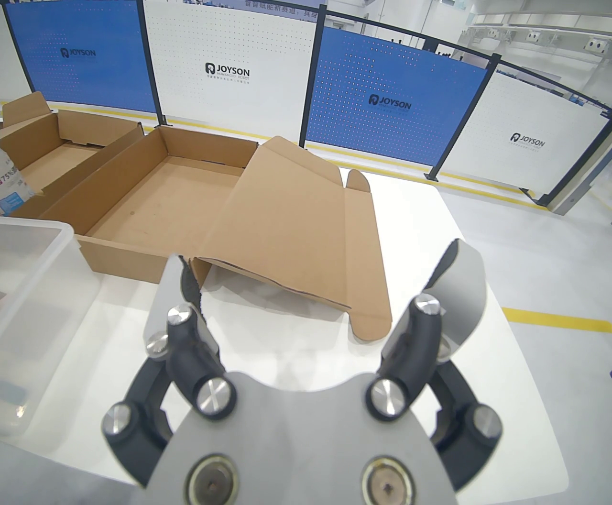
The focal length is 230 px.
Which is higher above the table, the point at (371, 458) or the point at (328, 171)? It's the point at (371, 458).
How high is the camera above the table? It's 283 millimetres up.
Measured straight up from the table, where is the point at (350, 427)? It's 219 millimetres up.
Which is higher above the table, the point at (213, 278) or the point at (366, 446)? The point at (366, 446) is higher.
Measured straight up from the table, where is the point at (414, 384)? Its height is 220 millimetres.
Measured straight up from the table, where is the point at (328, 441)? It's 219 millimetres up.
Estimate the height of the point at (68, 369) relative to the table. It's 0 millimetres up.
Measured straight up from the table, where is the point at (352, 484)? It's 220 millimetres up.
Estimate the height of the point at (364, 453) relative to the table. It's 220 millimetres up.
